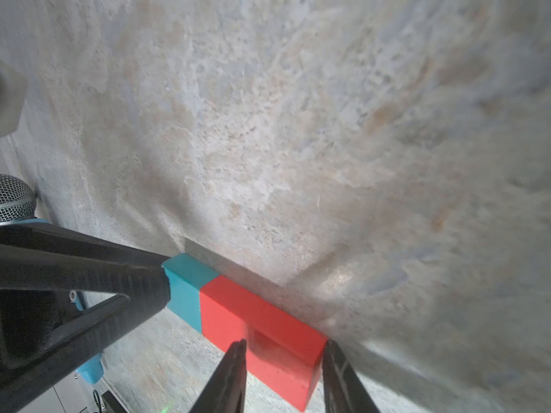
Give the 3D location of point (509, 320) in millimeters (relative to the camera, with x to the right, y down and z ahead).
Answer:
(63, 29, 59)

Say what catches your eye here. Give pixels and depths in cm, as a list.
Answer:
- red block (259, 310): 10.3 cm

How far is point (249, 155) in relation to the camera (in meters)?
0.095

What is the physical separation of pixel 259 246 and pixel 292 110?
0.055 meters

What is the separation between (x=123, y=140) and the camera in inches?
5.90

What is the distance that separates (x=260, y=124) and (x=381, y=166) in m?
0.046

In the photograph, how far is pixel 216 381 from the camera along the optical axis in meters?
0.069

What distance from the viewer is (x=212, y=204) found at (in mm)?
116

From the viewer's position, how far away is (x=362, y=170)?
0.234ft

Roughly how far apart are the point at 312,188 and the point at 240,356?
0.062 m

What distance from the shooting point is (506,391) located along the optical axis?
0.063 m

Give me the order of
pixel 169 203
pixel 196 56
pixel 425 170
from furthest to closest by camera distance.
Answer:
pixel 169 203, pixel 196 56, pixel 425 170

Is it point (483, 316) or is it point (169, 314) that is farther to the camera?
point (169, 314)

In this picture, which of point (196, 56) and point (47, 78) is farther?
point (47, 78)

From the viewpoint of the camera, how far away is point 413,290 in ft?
0.235

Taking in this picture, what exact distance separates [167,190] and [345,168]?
104 mm

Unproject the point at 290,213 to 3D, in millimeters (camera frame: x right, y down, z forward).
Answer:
(6, 3, 91)

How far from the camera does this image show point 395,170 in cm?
6.6
